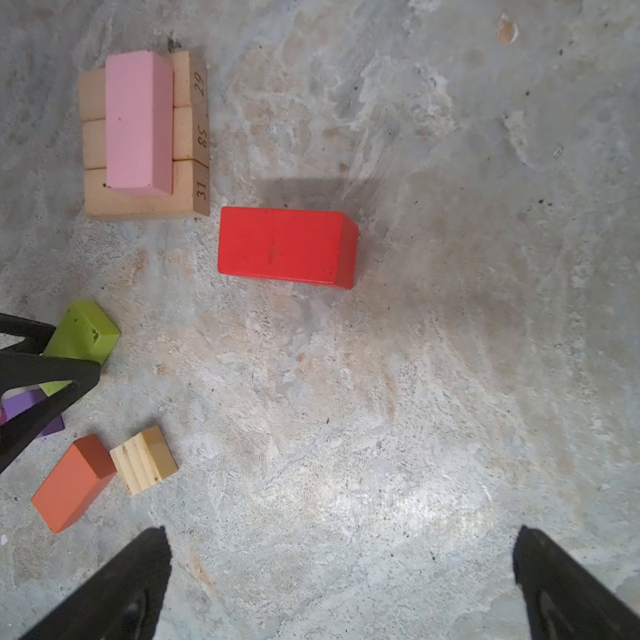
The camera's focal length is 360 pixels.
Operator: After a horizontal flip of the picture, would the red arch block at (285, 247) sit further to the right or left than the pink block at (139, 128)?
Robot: left
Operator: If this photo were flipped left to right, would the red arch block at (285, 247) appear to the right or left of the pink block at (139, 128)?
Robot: left
